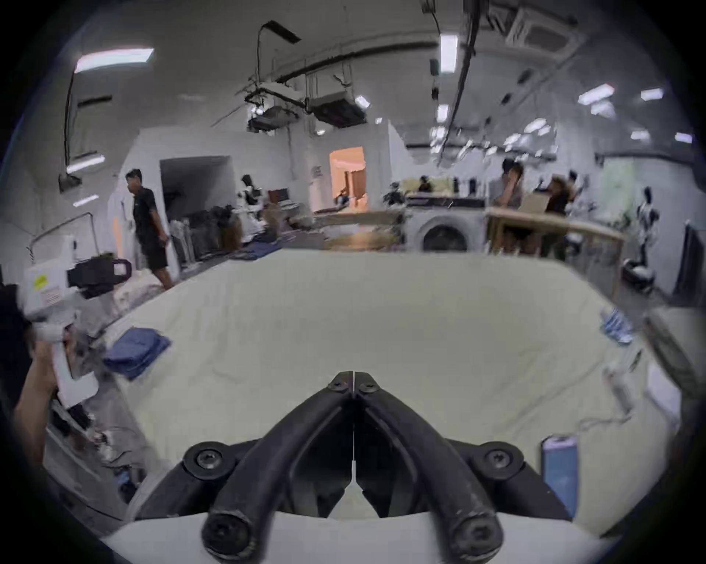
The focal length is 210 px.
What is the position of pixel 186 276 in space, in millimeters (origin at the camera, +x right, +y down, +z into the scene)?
(-3151, -110, 3144)

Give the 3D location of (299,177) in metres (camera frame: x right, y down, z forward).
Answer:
(-1.617, -3.210, 5.750)

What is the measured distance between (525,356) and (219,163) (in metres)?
6.184

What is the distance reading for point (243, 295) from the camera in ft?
2.288

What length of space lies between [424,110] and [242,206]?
23.517ft

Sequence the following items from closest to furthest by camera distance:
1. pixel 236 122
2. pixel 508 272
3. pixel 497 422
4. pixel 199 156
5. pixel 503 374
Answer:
pixel 497 422 < pixel 503 374 < pixel 508 272 < pixel 199 156 < pixel 236 122

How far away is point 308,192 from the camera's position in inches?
232.09

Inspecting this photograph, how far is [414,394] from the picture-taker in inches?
11.98

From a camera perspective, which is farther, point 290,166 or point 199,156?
point 290,166

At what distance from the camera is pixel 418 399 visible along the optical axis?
0.963 ft

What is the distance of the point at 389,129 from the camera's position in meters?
5.200

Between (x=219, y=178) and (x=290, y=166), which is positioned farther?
(x=290, y=166)

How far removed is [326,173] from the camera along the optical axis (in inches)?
241.38

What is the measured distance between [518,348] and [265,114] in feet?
21.474

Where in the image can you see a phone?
[559,468]

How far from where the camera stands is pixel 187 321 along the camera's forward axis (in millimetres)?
539

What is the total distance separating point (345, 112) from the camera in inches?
173.37

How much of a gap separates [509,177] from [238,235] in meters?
5.316
